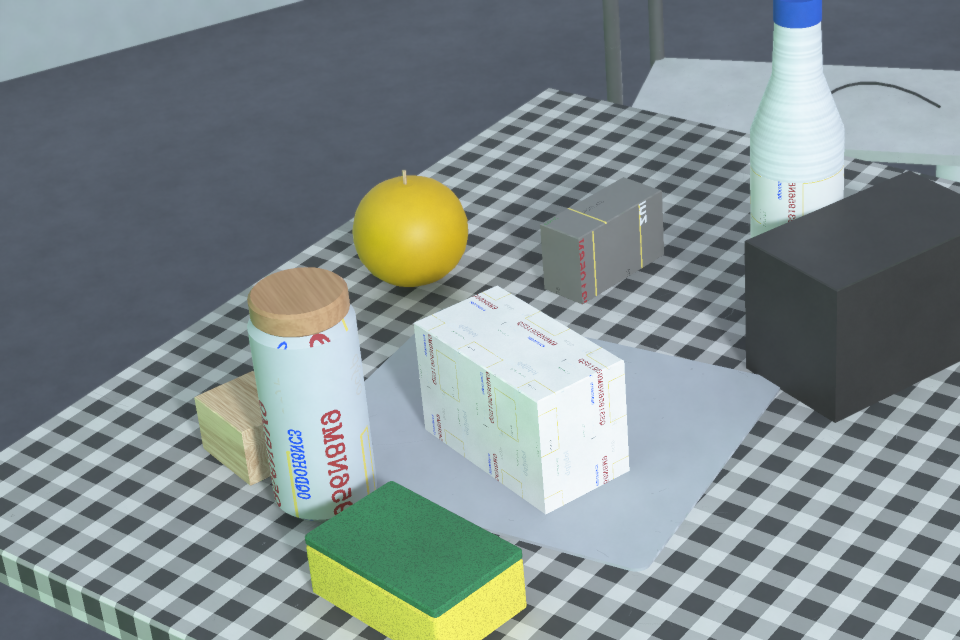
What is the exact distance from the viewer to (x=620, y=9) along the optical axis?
3.808 meters

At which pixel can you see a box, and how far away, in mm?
[523,397], 1153 mm

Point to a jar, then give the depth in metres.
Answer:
(311,392), 1.142 metres

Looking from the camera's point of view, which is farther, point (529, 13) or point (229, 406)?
point (529, 13)

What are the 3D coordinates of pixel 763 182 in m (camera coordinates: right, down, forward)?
(0.181, -0.088, 1.288)

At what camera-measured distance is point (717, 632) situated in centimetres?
108.5

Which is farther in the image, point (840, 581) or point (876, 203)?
point (876, 203)

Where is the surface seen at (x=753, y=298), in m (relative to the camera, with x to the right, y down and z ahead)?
(0.173, -0.014, 1.271)

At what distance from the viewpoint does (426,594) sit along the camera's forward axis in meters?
1.067

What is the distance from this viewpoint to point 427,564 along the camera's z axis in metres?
1.089

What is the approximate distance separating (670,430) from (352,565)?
0.825 ft

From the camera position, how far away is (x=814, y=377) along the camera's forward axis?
1245 mm

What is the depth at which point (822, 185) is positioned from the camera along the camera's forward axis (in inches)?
50.34

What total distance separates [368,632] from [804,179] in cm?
40.9

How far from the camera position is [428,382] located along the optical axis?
1242mm

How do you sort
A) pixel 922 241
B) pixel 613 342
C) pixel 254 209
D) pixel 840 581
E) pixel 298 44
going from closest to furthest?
pixel 840 581, pixel 922 241, pixel 613 342, pixel 254 209, pixel 298 44

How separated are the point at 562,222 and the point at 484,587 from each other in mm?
375

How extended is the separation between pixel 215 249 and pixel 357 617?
2.044 m

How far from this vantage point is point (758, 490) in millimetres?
1192
